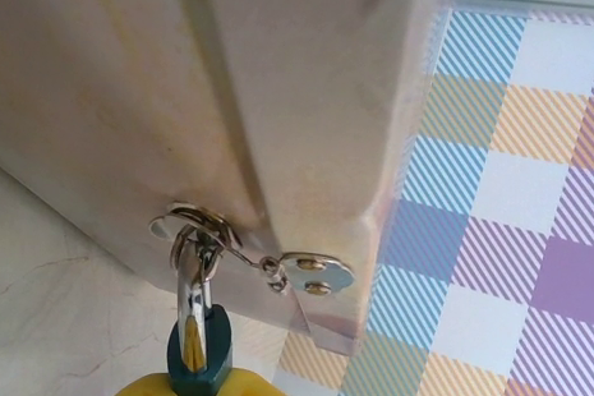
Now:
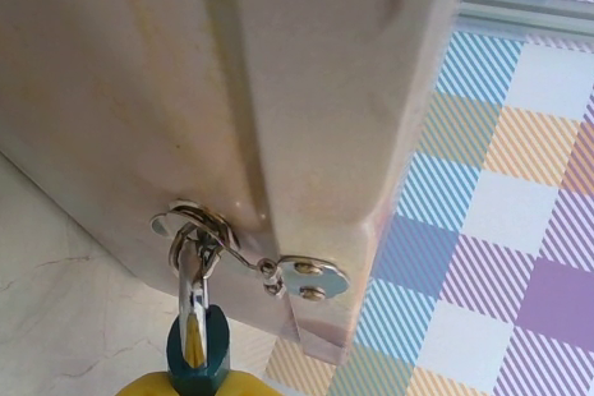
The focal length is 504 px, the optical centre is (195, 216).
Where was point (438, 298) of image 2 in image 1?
[450, 282]
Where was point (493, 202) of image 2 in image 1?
[502, 182]
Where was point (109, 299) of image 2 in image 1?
[111, 298]
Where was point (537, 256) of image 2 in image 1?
[549, 234]
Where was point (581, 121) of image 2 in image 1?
[589, 96]
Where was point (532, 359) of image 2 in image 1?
[548, 339]
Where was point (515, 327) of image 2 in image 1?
[530, 308]
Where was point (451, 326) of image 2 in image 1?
[465, 310]
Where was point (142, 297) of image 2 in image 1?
[146, 294]
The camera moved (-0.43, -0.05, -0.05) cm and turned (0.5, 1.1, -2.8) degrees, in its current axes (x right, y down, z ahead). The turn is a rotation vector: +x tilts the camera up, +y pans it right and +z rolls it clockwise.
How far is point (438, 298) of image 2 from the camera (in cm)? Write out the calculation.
In image 1: (450, 282)
Lens distortion: small
With the camera's turn undone = (450, 282) rotated by (-0.5, -1.1, 2.8) degrees = (435, 298)
Parallax in x = 435 - 438 = -3 px, too small to triangulate
Estimated depth: about 62.6 cm
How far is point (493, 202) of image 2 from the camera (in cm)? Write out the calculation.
In image 1: (502, 182)
Lens distortion: small
With the camera's turn undone = (502, 182) rotated by (-0.5, -1.1, 2.8) degrees = (490, 201)
Parallax in x = 490 - 493 = -3 px, too small to triangulate
Estimated depth: about 62.4 cm
